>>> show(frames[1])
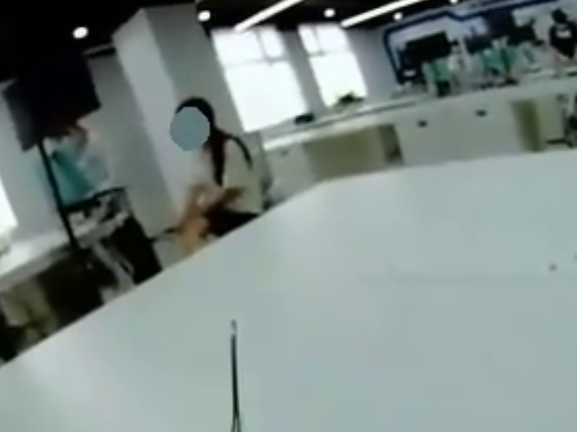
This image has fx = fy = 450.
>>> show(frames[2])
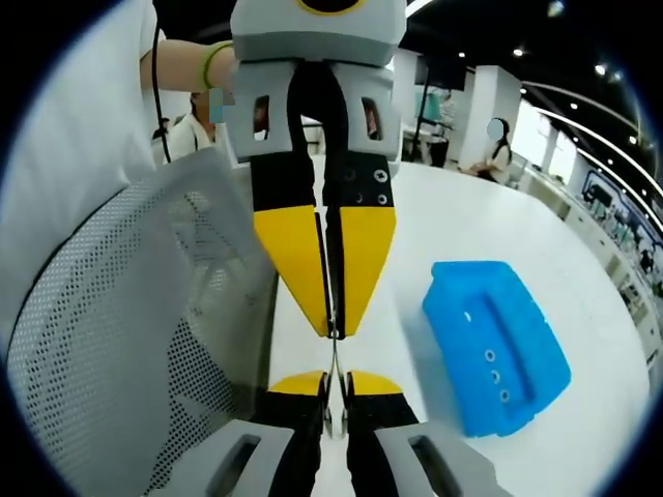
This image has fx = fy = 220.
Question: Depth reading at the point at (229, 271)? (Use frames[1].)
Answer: Roughly 0.72 m

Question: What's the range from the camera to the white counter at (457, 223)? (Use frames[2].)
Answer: Roughly 0.37 m

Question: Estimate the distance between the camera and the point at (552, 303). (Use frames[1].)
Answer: Roughly 0.35 m

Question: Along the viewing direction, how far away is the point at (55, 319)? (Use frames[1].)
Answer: Roughly 2.48 m

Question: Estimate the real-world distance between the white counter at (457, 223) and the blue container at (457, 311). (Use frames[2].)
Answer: Roughly 0.28 m

